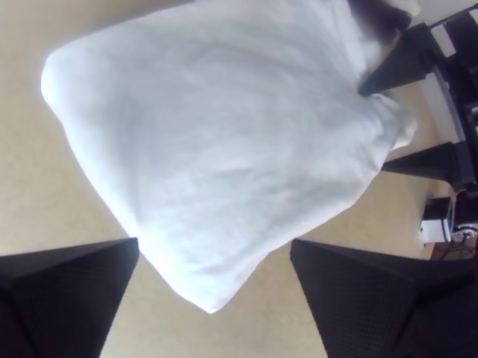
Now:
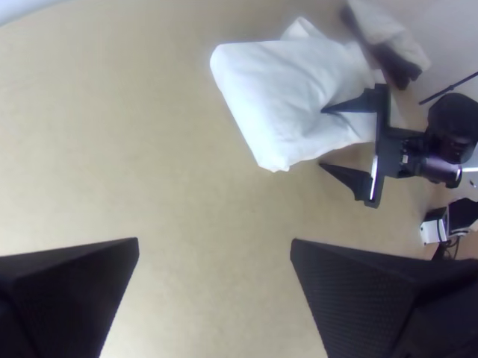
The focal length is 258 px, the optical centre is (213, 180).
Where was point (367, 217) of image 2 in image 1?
hidden
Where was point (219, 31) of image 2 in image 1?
[77, 19]
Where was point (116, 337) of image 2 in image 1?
out of view
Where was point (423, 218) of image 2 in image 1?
[423, 215]
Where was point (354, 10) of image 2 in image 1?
out of view
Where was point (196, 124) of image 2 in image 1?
[49, 233]
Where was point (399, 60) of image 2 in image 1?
[384, 6]
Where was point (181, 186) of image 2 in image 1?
hidden
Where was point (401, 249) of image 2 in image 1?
hidden
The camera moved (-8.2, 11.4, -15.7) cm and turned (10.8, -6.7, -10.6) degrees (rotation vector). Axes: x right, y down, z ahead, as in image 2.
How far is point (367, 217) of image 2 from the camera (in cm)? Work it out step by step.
In image 1: hidden, so can't triangulate
Depth by eye ≈ 37.6 cm
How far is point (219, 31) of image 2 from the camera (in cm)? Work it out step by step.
In image 1: (77, 19)
Lens distortion: too large to triangulate
Depth by eye ≈ 36.7 cm
